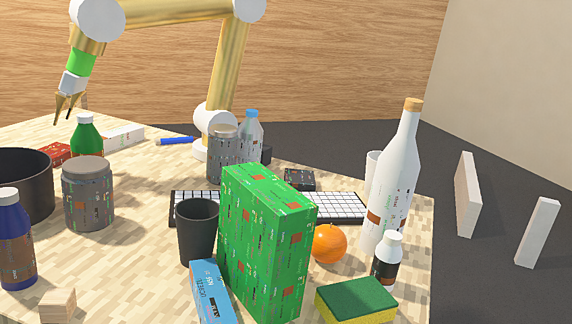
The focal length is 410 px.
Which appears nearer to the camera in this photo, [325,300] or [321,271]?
[325,300]

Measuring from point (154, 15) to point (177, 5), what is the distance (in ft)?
0.184

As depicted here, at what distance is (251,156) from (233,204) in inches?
16.41

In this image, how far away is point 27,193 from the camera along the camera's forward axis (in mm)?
711

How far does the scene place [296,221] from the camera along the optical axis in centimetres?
52.5

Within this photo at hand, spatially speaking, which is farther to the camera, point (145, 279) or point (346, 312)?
point (145, 279)

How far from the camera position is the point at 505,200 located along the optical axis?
2.598 m

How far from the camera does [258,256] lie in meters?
0.563

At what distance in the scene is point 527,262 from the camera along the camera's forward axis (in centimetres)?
192.0

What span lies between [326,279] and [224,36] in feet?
2.050

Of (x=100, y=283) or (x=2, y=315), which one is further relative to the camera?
(x=100, y=283)

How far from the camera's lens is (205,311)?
21.73 inches

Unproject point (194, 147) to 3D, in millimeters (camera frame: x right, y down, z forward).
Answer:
(-242, -38, 1083)

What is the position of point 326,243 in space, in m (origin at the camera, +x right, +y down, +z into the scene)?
(0.070, 0.141, 0.709)

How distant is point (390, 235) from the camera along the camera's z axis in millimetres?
664

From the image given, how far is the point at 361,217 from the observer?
0.885 meters

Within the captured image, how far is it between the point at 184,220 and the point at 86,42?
1.412 ft
